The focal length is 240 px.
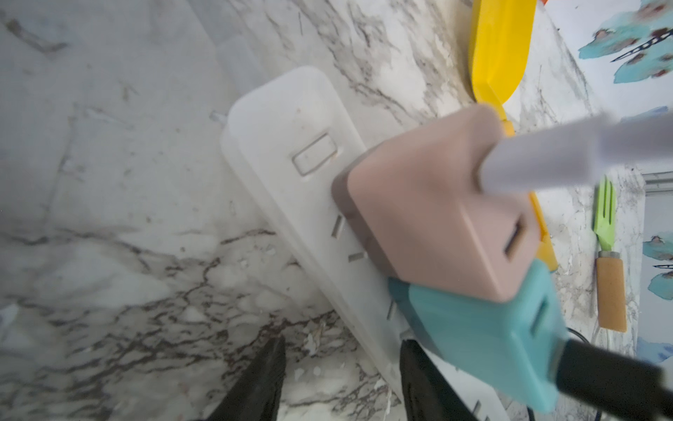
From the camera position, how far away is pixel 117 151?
0.07m

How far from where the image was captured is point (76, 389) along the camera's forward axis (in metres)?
0.07

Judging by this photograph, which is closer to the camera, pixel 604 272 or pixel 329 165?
pixel 329 165

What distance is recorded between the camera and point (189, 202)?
8.2cm

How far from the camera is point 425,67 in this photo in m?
0.14

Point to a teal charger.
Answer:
(484, 335)

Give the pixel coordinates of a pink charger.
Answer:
(436, 218)

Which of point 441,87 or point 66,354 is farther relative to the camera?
point 441,87

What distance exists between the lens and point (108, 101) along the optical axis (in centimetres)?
7.2

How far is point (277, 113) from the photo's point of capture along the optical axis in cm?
9.3

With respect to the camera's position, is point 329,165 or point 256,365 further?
point 329,165

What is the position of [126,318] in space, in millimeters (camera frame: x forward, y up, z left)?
(74, -30, 67)

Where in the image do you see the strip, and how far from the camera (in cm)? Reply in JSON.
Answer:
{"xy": [291, 145], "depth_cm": 9.6}

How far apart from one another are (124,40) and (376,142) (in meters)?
0.10

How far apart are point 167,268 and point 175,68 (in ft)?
0.21

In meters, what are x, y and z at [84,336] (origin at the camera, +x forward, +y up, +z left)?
(0.069, -0.034, 0.075)

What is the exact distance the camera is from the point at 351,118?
0.380ft

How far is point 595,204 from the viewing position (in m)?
0.30

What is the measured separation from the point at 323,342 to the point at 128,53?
123 millimetres

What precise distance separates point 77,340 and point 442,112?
0.620ft
